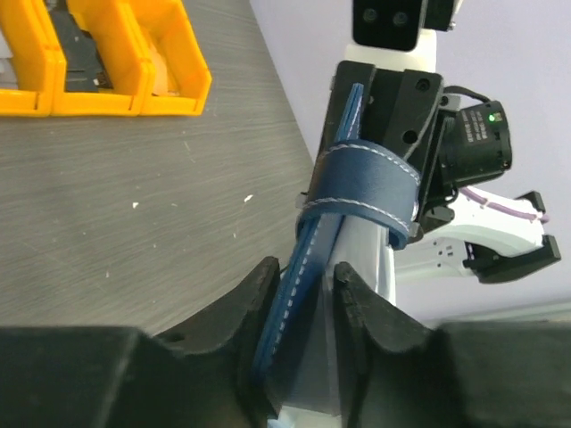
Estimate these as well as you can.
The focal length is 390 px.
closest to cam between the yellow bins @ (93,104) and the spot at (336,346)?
spot at (336,346)
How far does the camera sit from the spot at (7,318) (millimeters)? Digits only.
399
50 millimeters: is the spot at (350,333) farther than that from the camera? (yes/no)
yes
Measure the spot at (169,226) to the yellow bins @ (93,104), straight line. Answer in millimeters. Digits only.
189
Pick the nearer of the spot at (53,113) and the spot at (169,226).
spot at (53,113)
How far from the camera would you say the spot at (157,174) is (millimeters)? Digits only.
591
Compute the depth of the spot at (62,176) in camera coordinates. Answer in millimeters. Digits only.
482
